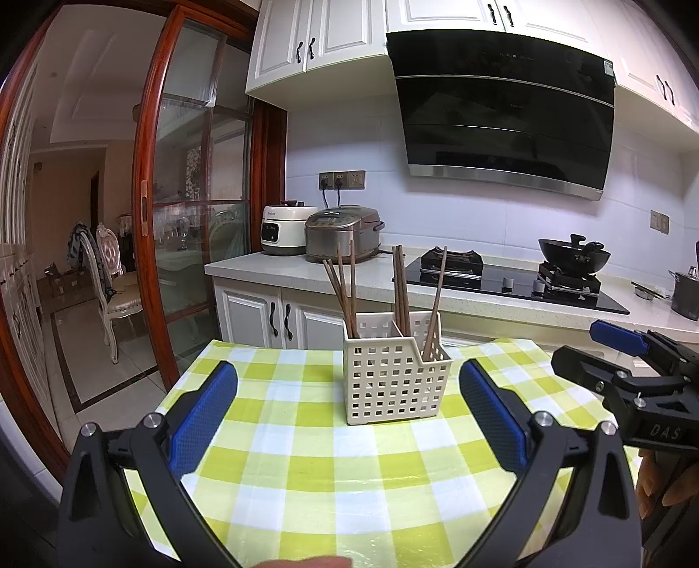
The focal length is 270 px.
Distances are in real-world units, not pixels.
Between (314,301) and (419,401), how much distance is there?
0.55 m

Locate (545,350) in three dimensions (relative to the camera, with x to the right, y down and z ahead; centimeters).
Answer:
(53.6, 17.1, 57.9)

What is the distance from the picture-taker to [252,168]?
1329 millimetres

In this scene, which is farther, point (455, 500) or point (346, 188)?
point (346, 188)

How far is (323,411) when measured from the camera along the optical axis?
388mm

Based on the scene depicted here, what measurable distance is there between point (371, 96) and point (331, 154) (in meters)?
0.38

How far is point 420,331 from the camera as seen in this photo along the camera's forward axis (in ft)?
1.33

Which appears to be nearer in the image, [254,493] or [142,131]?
[254,493]

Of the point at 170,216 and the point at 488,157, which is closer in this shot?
the point at 488,157

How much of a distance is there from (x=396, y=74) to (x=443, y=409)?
107.3 cm

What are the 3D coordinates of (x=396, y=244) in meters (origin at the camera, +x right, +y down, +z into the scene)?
(0.232, -0.212, 1.281)

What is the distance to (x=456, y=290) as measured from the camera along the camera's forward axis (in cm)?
70.0

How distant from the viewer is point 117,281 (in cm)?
197.1

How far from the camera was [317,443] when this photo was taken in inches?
12.66

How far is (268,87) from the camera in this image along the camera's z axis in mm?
983

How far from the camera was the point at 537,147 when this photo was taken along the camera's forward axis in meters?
0.75

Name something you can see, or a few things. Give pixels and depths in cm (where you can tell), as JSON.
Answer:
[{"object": "white perforated utensil basket", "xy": [396, 378], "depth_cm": 33.6}, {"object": "gas hob", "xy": [516, 280]}, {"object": "kitchen counter", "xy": [459, 302], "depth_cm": 63.5}, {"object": "black wok", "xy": [572, 256], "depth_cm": 63.4}, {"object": "green-and-white checked tablecloth", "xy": [350, 476], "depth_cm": 26.7}]

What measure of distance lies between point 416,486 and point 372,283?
1.864 ft
